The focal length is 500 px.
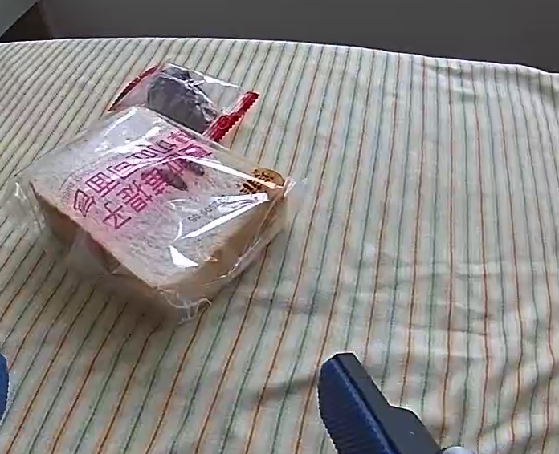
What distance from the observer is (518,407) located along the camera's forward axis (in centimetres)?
18.1

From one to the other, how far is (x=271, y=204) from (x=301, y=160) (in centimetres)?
6.8

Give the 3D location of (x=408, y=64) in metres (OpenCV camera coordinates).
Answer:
(0.098, -0.115, 0.337)

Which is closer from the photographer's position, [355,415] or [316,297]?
[355,415]

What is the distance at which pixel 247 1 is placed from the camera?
0.750 m

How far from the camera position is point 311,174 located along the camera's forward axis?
0.269m

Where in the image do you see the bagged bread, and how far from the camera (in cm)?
(157, 209), 20.3 cm

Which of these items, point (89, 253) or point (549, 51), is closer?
point (89, 253)

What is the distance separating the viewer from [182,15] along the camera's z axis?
782 mm

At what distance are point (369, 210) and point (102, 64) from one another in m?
0.229

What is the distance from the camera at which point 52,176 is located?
0.699 feet

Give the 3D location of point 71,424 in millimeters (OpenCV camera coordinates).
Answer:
(-81, 82, 176)

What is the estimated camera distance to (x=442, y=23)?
2.381ft

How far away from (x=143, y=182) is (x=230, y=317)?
0.071 metres

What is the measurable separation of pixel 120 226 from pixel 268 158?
0.354 ft

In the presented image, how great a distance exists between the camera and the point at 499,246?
0.783 feet

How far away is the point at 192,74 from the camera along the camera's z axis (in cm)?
28.4

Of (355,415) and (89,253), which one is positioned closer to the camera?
(355,415)
